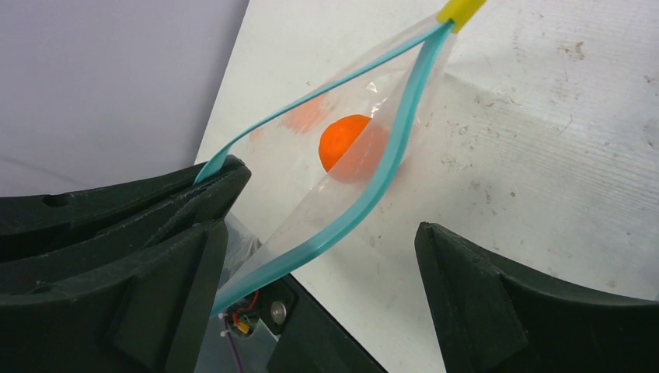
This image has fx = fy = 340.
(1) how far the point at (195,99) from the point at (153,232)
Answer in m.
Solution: Looks like 0.567 m.
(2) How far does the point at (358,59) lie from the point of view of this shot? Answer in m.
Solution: Estimated at 0.422 m.
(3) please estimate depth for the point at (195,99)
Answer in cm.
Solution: It's about 63.7 cm away.
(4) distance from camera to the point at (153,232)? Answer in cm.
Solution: I'd estimate 13.2 cm.
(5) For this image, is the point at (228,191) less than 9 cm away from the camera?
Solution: No.
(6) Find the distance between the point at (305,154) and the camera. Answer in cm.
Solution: Estimated at 46.9 cm.
